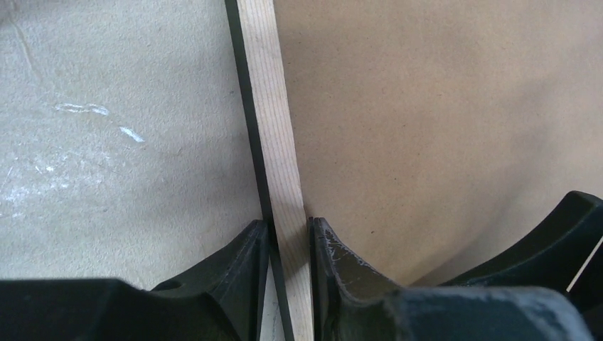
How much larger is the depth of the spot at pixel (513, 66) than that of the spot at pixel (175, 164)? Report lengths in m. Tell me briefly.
Close to 0.075 m.
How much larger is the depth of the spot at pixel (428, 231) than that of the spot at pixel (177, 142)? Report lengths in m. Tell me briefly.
Close to 0.065 m.
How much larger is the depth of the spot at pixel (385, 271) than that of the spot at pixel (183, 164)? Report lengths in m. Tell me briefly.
Close to 0.053 m.
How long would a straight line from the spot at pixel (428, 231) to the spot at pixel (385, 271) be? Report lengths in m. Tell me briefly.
Approximately 0.039 m.
